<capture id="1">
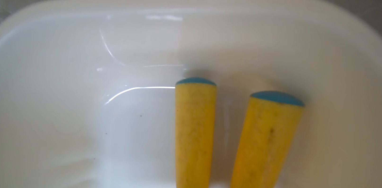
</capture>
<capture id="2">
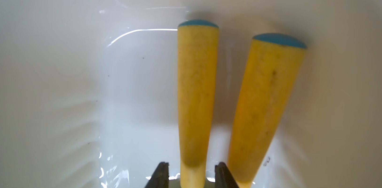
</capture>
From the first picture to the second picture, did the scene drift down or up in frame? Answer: up
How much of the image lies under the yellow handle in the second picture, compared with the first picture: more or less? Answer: more
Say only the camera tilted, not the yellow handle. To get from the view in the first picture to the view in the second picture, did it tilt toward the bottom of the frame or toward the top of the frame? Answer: toward the bottom of the frame
